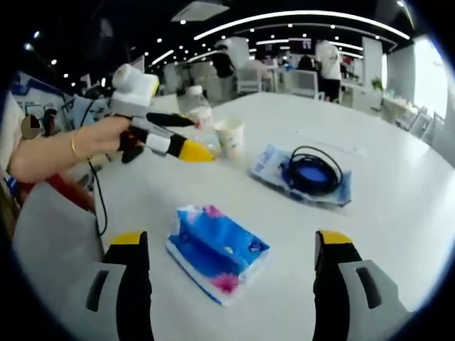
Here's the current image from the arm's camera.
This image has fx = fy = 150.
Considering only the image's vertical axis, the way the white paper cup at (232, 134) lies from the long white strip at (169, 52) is down.
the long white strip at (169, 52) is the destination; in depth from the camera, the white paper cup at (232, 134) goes farther
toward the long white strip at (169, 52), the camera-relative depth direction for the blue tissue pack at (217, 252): farther
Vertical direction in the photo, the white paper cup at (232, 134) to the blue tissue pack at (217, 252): down.
